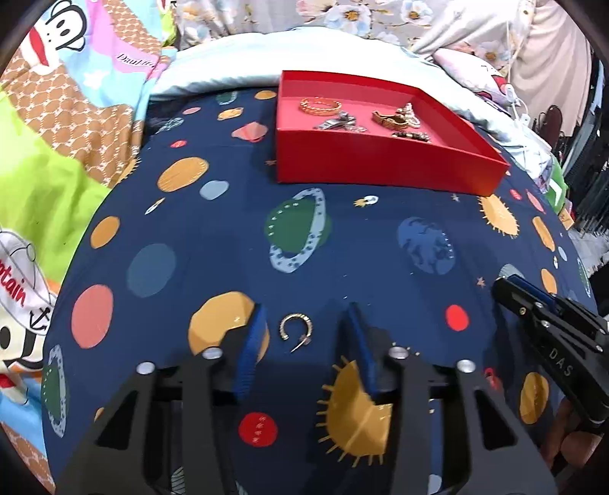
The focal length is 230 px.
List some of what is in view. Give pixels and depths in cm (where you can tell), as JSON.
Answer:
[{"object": "gold bracelet", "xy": [319, 105]}, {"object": "small silver hoop earring", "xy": [296, 330]}, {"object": "navy planet-print cloth", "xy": [343, 248], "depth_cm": 15.7}, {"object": "red tray", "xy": [381, 168], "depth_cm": 17.8}, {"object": "cartoon blanket", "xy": [57, 133]}]

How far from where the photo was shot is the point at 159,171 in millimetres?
199

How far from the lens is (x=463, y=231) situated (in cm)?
17.5

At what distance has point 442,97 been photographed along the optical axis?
0.361 meters

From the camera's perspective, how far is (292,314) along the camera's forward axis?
0.128 m

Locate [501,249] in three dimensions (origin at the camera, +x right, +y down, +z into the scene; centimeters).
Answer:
(19.1, 0.2, 16.7)

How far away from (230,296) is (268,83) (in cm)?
37.0

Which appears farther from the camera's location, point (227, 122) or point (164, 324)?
point (227, 122)

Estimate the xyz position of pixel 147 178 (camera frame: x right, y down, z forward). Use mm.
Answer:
(-161, -71, 193)

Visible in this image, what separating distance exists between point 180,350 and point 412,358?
11.5cm

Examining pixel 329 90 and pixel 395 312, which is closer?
pixel 395 312

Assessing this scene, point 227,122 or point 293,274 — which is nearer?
point 293,274

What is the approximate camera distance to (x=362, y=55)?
1.878 feet

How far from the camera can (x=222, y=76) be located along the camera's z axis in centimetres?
30.9

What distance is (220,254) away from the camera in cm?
14.7

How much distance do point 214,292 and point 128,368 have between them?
0.251ft

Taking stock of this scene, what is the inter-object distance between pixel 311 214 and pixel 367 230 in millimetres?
42

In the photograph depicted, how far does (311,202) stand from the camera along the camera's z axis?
0.178 meters
